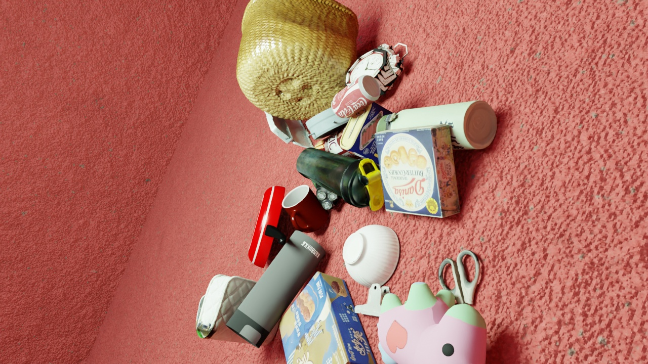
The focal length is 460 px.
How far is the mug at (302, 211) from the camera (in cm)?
103.1
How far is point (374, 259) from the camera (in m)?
0.815
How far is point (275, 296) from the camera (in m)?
0.925
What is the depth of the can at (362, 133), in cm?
94.0
